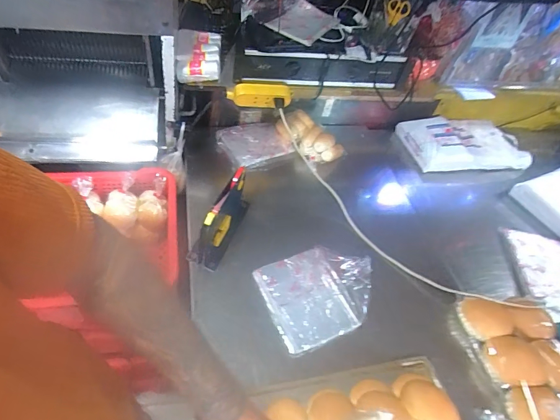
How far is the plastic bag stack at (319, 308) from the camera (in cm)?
75.5
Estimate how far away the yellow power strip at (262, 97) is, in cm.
95.9
